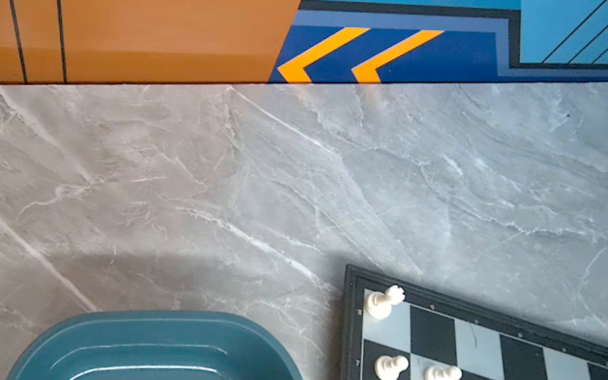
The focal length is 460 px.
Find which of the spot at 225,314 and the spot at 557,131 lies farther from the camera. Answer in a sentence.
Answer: The spot at 557,131 lies farther out.
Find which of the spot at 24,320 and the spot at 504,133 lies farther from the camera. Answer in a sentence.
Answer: The spot at 504,133 lies farther out.
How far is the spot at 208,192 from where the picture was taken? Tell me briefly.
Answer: Depth: 377 millimetres.
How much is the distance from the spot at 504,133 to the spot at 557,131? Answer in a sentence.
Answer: The distance is about 71 millimetres.
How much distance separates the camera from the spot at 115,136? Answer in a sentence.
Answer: I'd say 369 millimetres.
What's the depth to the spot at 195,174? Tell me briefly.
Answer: Estimated at 381 millimetres.
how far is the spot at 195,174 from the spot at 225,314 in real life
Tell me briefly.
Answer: Straight line: 151 millimetres.
